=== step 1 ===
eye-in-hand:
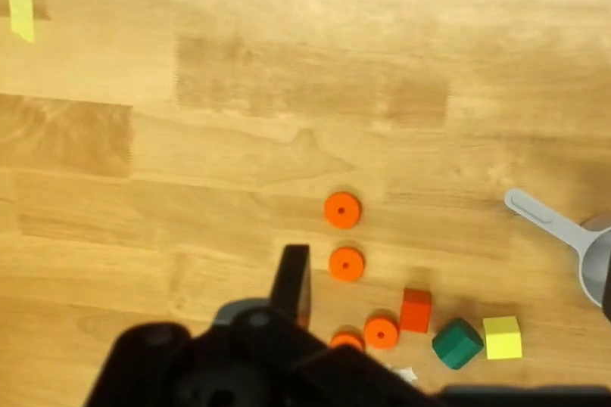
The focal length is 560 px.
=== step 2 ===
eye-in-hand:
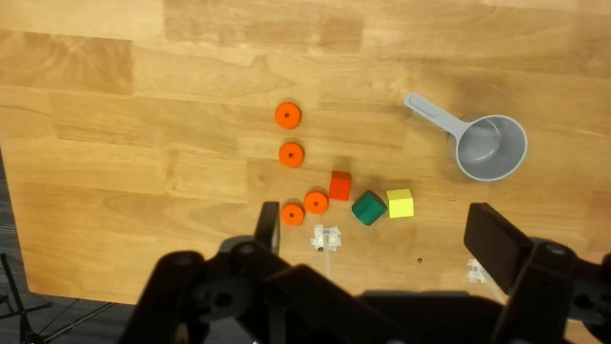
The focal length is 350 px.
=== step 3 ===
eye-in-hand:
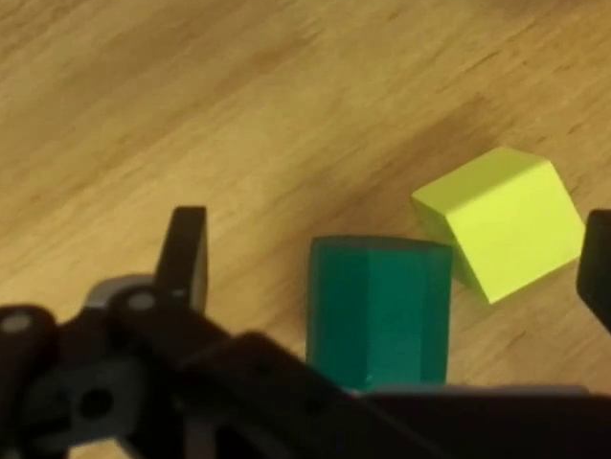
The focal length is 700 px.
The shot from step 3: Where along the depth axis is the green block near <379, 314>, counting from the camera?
Depth: 18.4 cm.

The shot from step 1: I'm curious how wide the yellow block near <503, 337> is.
It's about 3.6 cm across.

